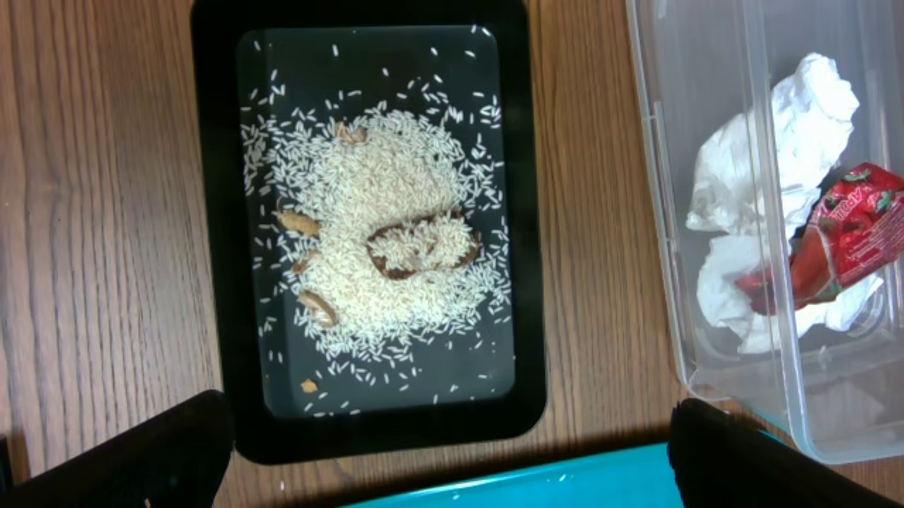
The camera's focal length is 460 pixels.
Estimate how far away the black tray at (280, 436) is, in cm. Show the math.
Actual size ~ 21.0 cm
Edge pixels: (209, 233), (536, 214)
Apparent size = sqrt((536 - 209)**2 + (233 - 214)**2) = 328 px
Depth = focal length * actual size / apparent size = 460 * 21.0 / 328 = 29.5 cm
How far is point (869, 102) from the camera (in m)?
0.334
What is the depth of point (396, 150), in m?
0.295
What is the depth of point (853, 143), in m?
0.332
